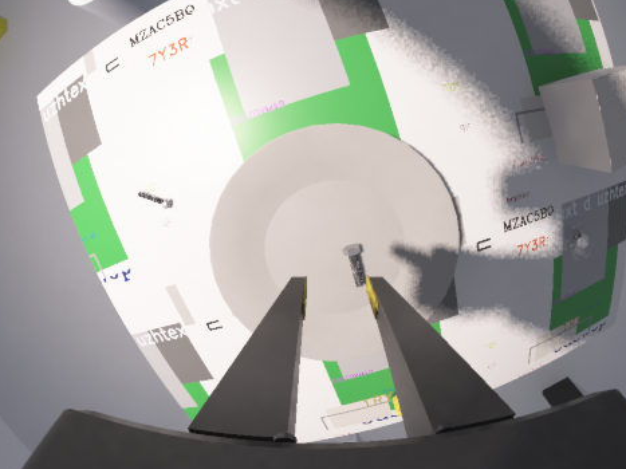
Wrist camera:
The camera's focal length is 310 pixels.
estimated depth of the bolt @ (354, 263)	0.318m
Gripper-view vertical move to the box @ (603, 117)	up
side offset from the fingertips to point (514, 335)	0.273m to the right
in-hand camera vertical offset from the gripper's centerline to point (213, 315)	0.119m down
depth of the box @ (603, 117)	0.186m
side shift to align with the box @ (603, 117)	0.265m to the right
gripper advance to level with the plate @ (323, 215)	0.154m
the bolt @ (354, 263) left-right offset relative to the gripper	0.027m to the right
